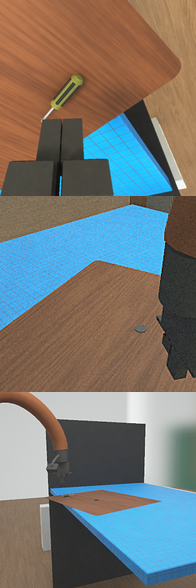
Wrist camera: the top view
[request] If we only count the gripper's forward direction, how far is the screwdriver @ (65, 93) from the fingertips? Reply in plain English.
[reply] The forward distance from the fingertips along the approach axis to the screwdriver @ (65, 93) is 7.3 cm.
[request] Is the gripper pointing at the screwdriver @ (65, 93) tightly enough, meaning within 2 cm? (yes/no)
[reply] No
